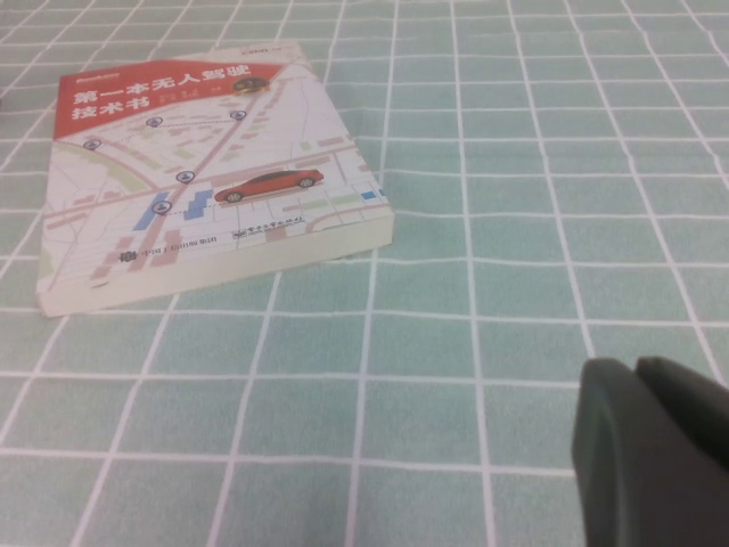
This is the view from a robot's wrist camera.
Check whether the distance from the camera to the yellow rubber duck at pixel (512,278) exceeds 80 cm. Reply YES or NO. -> This image doesn't seem to have a yellow rubber duck in it.
Locate the tablecloth and estimate the distance from the camera (cm). -> (547,171), 39.5 cm
Verify: pixel (354,530) has smaller depth from the camera than pixel (267,414). Reply YES or NO. -> YES
What depth does the camera see the book at pixel (195,171) at? -> 38.8 cm
Between pixel (529,261) and pixel (246,317), how far is it? -> 13.9 cm
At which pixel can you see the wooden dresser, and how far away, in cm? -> The camera can't see the wooden dresser from here.
